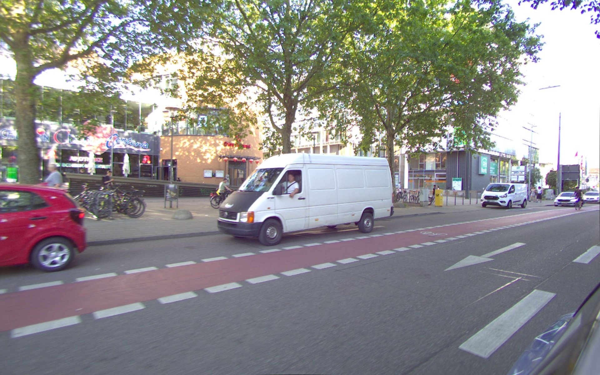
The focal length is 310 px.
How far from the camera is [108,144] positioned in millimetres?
35130

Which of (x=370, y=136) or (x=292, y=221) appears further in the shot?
(x=370, y=136)

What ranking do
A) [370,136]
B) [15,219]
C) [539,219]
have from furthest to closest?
[370,136]
[539,219]
[15,219]

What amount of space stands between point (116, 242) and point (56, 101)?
5.70 m

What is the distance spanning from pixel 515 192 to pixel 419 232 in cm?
1912

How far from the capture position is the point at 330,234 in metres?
9.81

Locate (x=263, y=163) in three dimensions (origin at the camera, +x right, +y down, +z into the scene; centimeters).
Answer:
(-97, -59, 939)

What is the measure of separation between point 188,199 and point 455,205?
20.3 metres

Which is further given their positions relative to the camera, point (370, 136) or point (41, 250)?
point (370, 136)

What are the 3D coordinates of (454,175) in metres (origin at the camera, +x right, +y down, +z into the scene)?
(23.98, -1.27, 46.86)

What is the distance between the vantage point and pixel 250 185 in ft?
28.7

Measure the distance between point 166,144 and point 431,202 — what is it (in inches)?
1200

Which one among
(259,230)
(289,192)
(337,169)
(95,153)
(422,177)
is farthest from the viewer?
(422,177)

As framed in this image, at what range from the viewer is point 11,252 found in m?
5.02

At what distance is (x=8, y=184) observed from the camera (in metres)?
5.21

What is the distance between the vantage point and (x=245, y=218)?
7.82 m

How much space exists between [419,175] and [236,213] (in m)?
53.1

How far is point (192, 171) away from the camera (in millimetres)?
37170

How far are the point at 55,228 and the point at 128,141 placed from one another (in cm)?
3508

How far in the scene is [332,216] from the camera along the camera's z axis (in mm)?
9447

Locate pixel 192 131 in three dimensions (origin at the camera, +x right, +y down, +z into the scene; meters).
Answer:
(-13.05, -6.33, 39.02)

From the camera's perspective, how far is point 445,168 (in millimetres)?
48176

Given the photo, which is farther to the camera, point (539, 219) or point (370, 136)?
point (370, 136)
